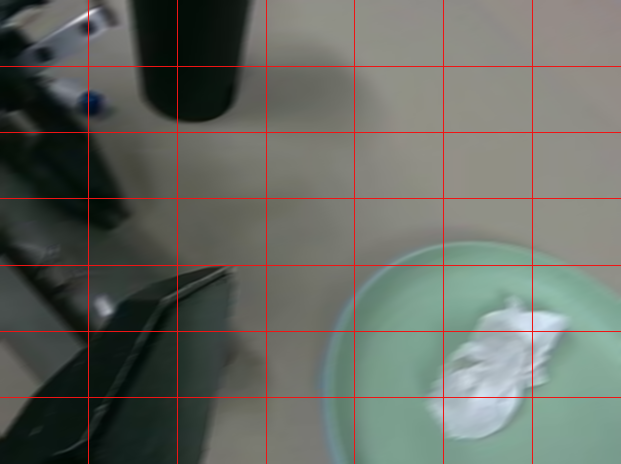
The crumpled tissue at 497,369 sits 29 centimetres from the camera.
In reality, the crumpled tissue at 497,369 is 3 centimetres wide.
